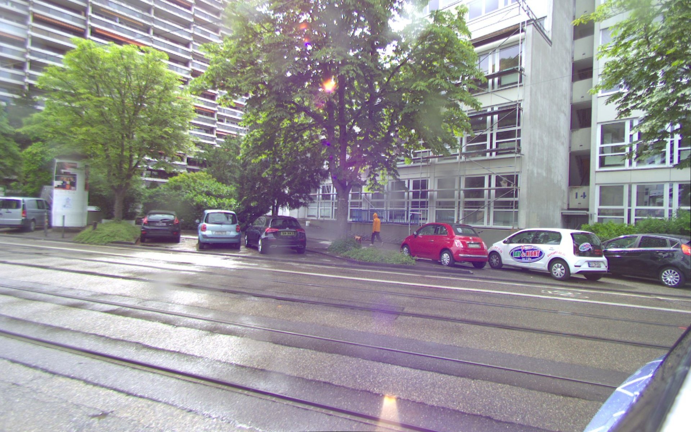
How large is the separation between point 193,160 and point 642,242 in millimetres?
54670

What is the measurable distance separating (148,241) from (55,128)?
28.5 ft

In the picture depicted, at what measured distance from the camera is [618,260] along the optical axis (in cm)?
1124

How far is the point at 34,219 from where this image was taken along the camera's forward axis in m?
20.3

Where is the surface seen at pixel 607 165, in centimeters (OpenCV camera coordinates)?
(1648, -277, 2211)

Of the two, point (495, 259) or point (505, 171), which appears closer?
point (495, 259)

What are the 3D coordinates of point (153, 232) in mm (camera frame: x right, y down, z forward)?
(-8415, 902, 16013)

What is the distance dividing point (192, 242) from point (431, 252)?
11.3 m

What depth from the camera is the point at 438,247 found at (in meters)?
12.2

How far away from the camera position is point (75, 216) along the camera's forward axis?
19.8 metres

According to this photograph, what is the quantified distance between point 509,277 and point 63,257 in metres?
12.6

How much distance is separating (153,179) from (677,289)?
5460cm

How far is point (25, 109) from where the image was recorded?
128 feet

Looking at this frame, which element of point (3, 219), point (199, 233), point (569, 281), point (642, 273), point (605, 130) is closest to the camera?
point (569, 281)

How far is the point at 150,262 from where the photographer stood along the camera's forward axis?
9835 millimetres

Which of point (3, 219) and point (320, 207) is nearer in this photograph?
point (3, 219)

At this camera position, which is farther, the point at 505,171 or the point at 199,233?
the point at 505,171

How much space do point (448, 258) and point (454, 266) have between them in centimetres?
46

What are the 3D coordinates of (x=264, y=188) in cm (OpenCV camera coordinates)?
(-426, -128, 1999)

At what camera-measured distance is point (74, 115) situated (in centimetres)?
1884

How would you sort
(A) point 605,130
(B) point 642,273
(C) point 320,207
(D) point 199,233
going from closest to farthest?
1. (B) point 642,273
2. (D) point 199,233
3. (A) point 605,130
4. (C) point 320,207

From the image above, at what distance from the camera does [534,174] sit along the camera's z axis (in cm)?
1906

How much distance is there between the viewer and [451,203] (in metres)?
23.9
